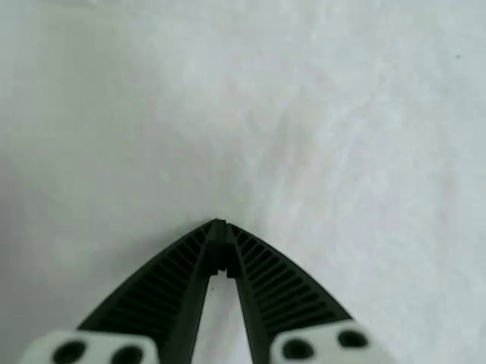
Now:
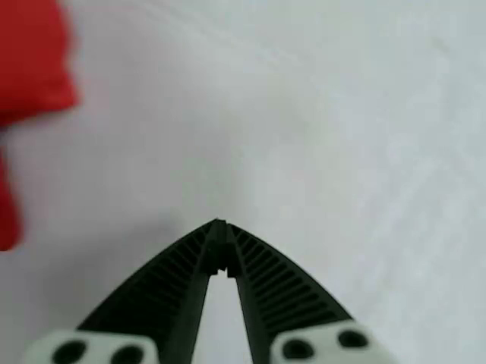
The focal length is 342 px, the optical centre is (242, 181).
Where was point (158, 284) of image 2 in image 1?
on the gripper
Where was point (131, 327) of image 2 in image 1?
on the gripper
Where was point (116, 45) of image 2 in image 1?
out of view
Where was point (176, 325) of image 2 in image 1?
on the gripper
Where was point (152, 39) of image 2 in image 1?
out of view
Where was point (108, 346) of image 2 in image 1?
on the gripper
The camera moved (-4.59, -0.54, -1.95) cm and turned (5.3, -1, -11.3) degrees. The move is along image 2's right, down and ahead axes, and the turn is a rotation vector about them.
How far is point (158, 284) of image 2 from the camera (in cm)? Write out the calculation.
Match in image 1: it moves with the camera, so can't triangulate
Estimated depth ≈ 9.7 cm
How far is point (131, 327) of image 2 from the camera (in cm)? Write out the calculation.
Match in image 1: it moves with the camera, so can't triangulate
Estimated depth ≈ 8.3 cm
